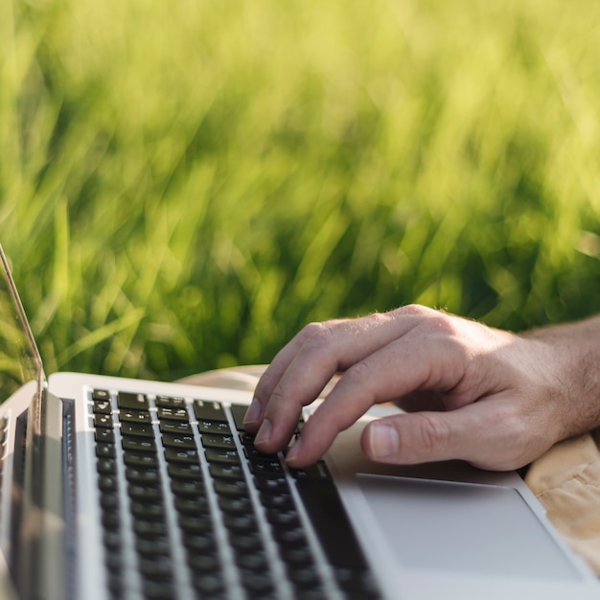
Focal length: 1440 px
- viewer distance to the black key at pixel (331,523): 0.624 m.
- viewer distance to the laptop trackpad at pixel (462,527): 0.641 m.
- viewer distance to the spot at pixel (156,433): 0.696 m.
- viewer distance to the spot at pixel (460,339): 0.697 m.
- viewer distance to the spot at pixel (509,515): 0.664 m.
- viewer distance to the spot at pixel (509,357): 0.722 m.
